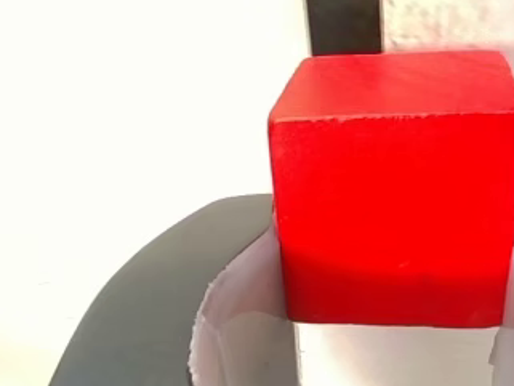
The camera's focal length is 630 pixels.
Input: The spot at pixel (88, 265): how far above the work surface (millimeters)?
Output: It's 0 mm up.
